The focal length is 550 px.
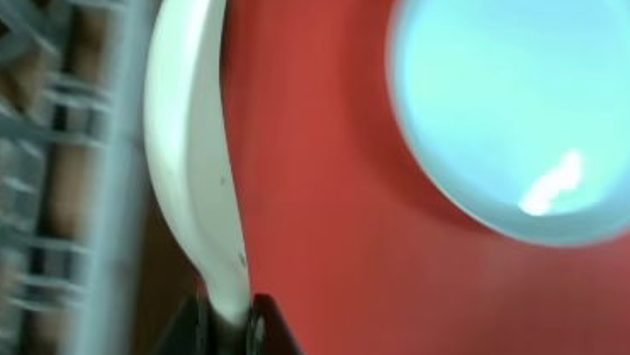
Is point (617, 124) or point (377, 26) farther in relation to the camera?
point (617, 124)

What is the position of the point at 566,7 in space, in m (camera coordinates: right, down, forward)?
(0.145, -0.100, 0.336)

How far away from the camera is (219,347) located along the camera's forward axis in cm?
8.4

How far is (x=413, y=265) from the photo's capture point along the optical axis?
0.318 m

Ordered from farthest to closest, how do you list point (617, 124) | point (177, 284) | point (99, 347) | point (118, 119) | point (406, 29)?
point (617, 124)
point (406, 29)
point (177, 284)
point (99, 347)
point (118, 119)

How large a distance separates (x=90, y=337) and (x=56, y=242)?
0.071 metres

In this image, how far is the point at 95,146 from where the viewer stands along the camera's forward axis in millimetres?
267

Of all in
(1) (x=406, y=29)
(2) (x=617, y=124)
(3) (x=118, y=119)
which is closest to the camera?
(3) (x=118, y=119)

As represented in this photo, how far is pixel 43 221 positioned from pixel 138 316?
6.8 cm

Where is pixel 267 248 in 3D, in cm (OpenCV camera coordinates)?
(-2.6, 3.8, 29.7)

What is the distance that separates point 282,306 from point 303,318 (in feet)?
0.042

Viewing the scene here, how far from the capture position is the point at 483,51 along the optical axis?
325 mm

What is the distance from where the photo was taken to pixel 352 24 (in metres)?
0.308

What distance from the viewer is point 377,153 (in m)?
0.312

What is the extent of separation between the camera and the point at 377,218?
31.3 centimetres

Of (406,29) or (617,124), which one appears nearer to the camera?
(406,29)

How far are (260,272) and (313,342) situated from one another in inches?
1.84

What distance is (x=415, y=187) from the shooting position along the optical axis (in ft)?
1.043

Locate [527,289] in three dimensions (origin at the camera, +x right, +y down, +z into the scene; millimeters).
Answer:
(117, 62, 335)

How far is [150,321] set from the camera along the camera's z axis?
279mm

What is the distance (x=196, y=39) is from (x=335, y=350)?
10.10 inches

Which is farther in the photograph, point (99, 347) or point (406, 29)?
point (406, 29)

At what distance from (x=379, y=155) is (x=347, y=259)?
0.194ft
